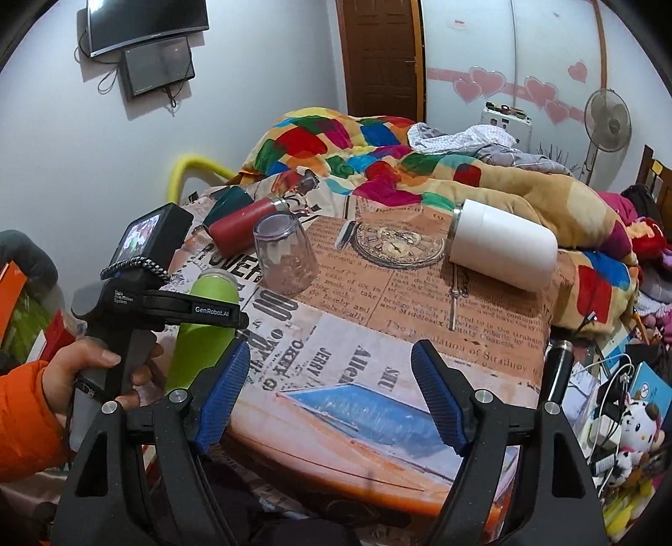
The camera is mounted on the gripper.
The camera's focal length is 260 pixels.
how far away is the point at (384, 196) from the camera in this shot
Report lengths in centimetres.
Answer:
61.6 centimetres
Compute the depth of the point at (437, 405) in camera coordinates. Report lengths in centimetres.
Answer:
8.3 centimetres
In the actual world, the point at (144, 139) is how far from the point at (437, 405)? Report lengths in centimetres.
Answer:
146.8 centimetres
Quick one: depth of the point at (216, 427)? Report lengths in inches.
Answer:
3.0 inches
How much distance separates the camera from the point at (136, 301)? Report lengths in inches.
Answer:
5.3 inches
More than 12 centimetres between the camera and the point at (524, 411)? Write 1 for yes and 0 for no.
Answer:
0
